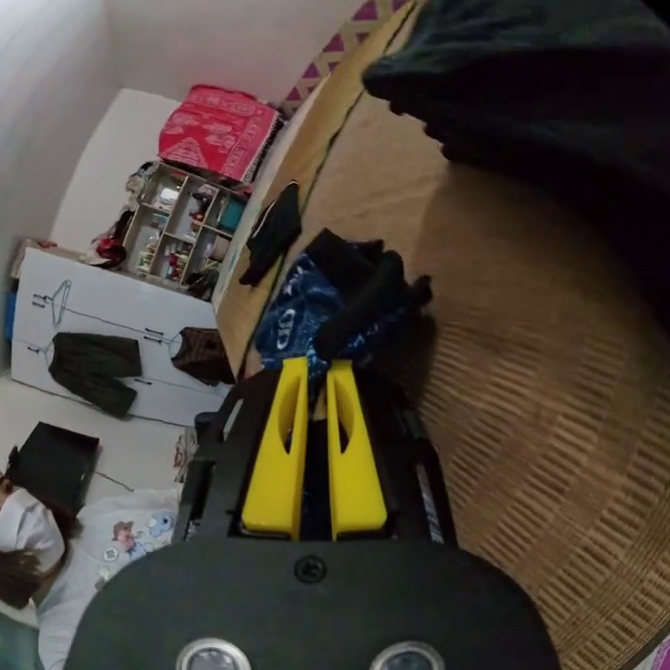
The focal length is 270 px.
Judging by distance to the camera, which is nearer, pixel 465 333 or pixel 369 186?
pixel 465 333

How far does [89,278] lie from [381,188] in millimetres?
2471

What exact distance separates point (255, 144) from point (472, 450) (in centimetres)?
283.9

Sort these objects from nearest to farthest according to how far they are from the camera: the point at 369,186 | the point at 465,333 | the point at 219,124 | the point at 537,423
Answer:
the point at 537,423 → the point at 465,333 → the point at 369,186 → the point at 219,124

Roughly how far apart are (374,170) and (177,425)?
284.7 centimetres

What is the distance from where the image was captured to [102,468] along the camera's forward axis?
1432 millimetres

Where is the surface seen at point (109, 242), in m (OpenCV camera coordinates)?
(-2.112, -0.938, 1.963)

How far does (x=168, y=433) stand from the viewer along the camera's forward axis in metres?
2.22

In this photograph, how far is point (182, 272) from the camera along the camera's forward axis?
242.6cm

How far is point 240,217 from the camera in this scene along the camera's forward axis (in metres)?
2.56

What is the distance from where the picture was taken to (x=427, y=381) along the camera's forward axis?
240 millimetres

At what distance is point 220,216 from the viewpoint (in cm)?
249.6

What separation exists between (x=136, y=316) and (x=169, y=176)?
1508 millimetres

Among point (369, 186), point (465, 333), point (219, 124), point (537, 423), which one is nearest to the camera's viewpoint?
point (537, 423)

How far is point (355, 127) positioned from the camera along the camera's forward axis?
614 mm

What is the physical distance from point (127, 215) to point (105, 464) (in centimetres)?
231.8

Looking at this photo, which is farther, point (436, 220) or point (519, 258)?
point (436, 220)

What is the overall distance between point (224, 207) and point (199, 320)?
1.21m

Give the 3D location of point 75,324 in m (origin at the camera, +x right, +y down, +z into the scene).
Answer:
(-2.232, -0.147, 1.686)

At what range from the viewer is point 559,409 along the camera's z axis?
139 millimetres

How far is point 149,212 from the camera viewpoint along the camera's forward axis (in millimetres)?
2246

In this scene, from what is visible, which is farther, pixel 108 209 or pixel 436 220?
pixel 108 209

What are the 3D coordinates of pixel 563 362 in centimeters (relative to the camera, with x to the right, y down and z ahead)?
(15.5, 1.5, 14.7)
